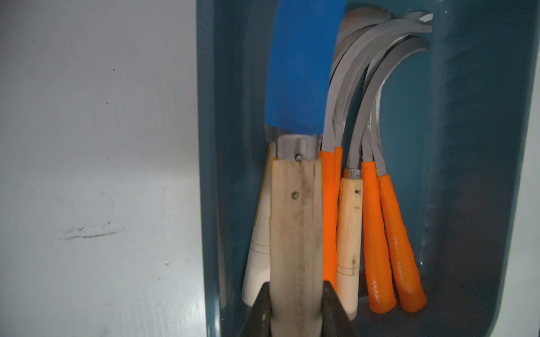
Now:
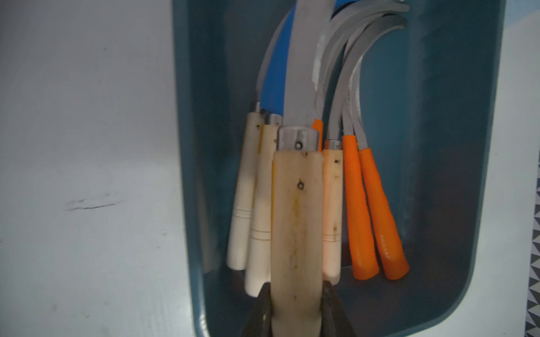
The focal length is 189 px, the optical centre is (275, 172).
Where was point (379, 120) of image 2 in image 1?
[398, 143]
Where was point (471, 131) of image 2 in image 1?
[499, 162]
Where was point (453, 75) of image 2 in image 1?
[479, 101]
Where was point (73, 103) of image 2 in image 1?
[75, 123]
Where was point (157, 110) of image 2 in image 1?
[166, 131]
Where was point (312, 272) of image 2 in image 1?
moved
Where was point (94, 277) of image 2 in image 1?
[91, 312]
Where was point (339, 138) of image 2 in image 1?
[359, 166]
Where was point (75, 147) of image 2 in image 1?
[75, 170]
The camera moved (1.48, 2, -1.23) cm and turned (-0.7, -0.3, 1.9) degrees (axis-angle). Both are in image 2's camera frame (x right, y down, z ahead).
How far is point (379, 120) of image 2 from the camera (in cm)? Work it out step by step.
In image 1: (398, 143)
Lens distortion: small
Corrected for the turn = (398, 143) rotated by (0.7, 0.3, -1.9) degrees = (399, 136)
Disparity in x = 399 − 379 = 20 px
Pixels from centre = 399 − 275 = 124 px
Depth = (focal length × move right − pixels from centre × move ahead) / disparity = (189 × 1.48 − 124 × (-1.23)) / 20 = (279.72 − (-152.52)) / 20 = 432.24 / 20 = 21.6 cm
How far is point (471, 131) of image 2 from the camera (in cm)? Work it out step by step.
In image 1: (499, 162)
Lens distortion: small
Corrected for the turn = (499, 162) rotated by (0.7, 0.3, -1.9) degrees = (501, 152)
Disparity in x = 501 − 471 = 30 px
Pixels from centre = 501 − 275 = 226 px
Depth = (focal length × move right − pixels from centre × move ahead) / disparity = (189 × 1.48 − 226 × (-1.23)) / 30 = (279.72 − (-277.98)) / 30 = 557.7 / 30 = 18.6 cm
